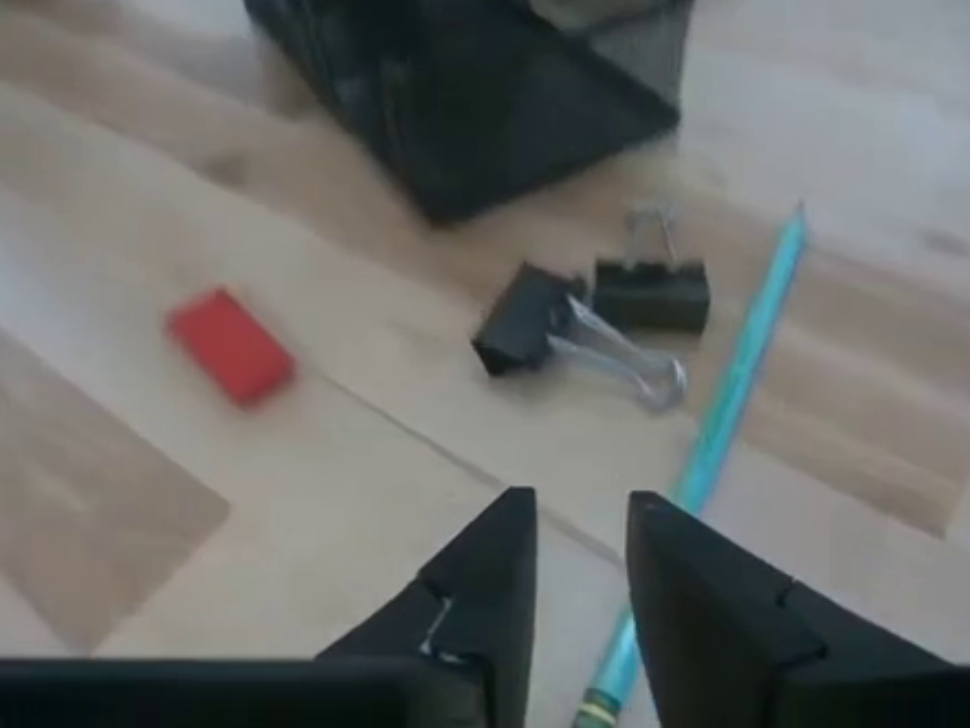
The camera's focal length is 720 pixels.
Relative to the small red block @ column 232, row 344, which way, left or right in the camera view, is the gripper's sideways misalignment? right
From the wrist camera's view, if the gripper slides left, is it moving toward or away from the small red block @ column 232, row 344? toward
